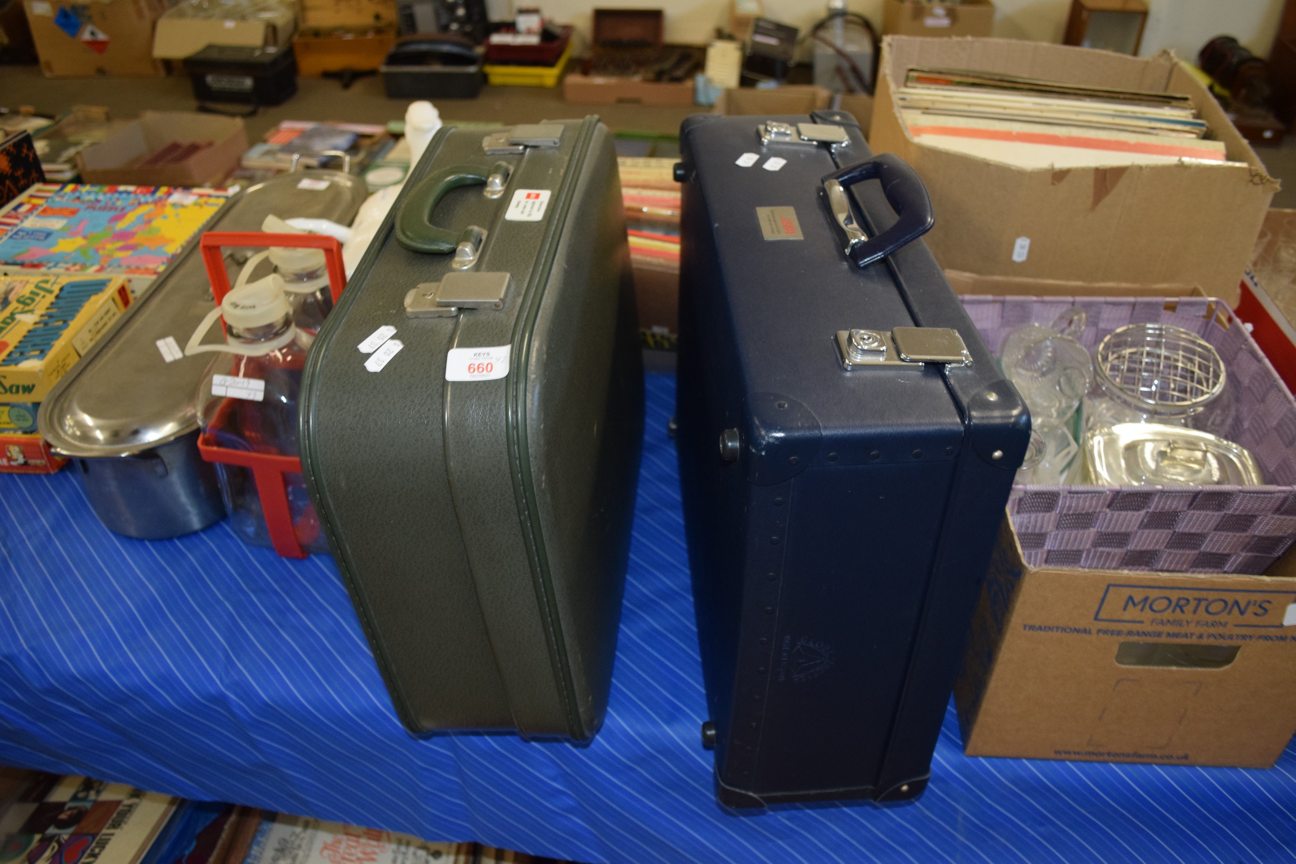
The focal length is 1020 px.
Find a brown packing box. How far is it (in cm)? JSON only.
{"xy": [1080, 200], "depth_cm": 100.3}
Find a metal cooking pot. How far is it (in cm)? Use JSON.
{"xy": [162, 382], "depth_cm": 95.9}
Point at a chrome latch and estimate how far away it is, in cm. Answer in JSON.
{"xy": [901, 347], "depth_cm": 65.8}
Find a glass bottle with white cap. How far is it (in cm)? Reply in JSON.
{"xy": [257, 403], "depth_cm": 90.8}
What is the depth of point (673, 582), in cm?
98.7
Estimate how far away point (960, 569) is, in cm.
68.6
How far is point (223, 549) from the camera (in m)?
0.99
